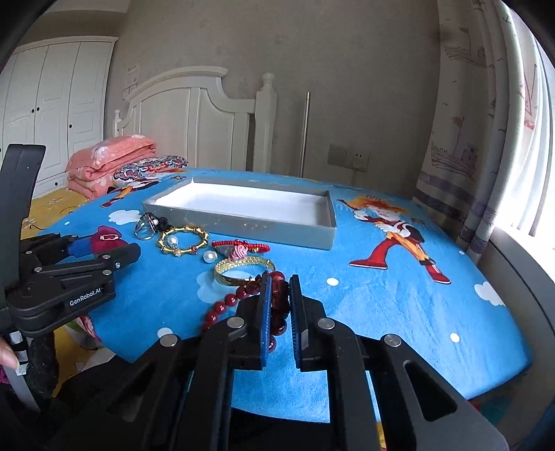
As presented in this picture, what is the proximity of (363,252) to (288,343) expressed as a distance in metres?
0.18

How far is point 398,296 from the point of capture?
7.72 inches

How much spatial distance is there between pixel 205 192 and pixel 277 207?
157 mm

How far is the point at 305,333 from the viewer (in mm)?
67

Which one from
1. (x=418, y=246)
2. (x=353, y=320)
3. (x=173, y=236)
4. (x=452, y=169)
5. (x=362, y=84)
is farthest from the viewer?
(x=362, y=84)

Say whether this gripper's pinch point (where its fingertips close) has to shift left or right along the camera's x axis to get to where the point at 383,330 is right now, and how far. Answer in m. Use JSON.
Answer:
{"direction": "right", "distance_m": 0.090}

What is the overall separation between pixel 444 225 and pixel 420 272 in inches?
14.48

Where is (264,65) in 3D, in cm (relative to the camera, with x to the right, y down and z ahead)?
(-6.9, -79.2, 81.1)

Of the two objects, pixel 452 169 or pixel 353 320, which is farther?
pixel 452 169

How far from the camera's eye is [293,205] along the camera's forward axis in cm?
39.8

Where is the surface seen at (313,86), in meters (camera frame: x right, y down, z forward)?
(0.152, -0.629, 0.782)

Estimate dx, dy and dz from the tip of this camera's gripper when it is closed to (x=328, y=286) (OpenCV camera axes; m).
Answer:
(0.049, 0.022, 0.080)

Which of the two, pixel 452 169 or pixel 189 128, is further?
pixel 189 128

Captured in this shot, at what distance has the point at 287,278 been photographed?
218 mm

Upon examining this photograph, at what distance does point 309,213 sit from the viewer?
37.0 centimetres

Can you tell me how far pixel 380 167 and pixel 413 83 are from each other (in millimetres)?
424

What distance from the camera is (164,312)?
15.7 cm

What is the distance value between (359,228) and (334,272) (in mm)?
143

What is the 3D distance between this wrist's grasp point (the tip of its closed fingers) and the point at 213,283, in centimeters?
9.8

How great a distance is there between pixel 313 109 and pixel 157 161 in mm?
738

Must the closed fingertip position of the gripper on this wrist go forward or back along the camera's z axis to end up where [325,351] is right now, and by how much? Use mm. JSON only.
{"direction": "back", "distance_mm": 68}

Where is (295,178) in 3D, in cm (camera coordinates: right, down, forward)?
(4.5, -14.4, 59.8)

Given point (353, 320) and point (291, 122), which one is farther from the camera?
point (291, 122)

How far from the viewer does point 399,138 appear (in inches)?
28.83

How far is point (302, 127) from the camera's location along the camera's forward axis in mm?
792

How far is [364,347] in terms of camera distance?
63 mm

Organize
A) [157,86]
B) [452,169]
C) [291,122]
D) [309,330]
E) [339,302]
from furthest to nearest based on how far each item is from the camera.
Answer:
[157,86]
[291,122]
[452,169]
[339,302]
[309,330]
